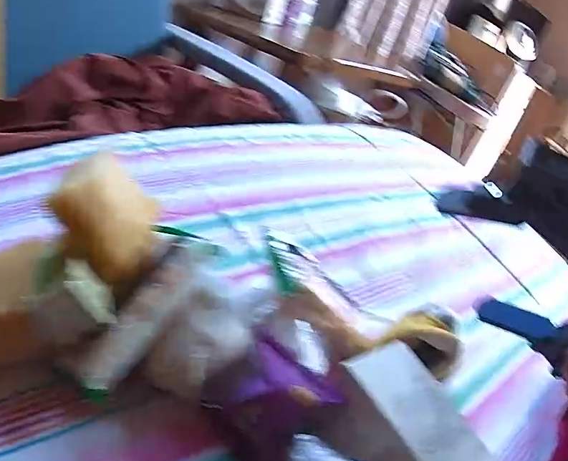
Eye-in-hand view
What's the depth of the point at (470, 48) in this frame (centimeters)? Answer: approximately 199.9 centimeters
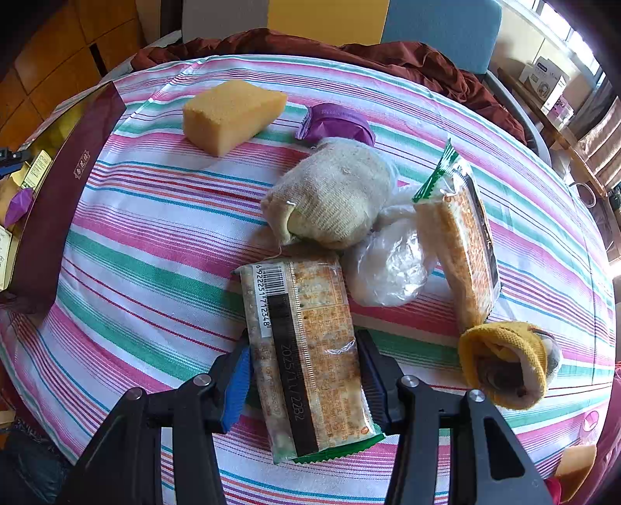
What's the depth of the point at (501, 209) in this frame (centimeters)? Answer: approximately 17.1 centimeters
